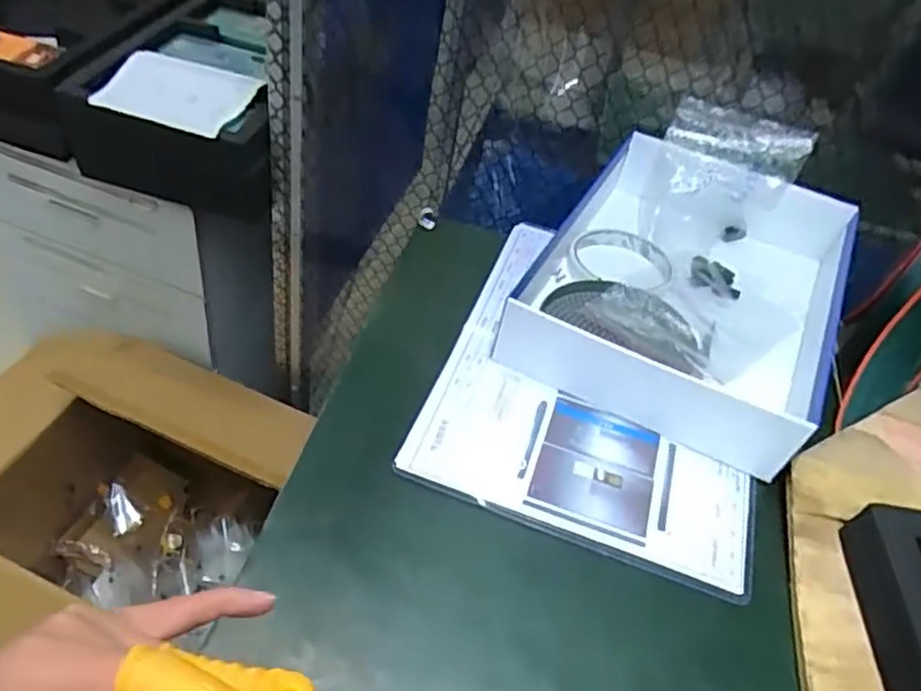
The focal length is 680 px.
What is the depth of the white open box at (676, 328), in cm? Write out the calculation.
Edges: (515, 289), (820, 420)
Physical span ≈ 25.3 cm
Span in pixels = √((820 − 515)² + (420 − 289)²) = 332 px
Depth = focal length × physical span / span in pixels = 680 × 25.3 / 332 = 51.8 cm
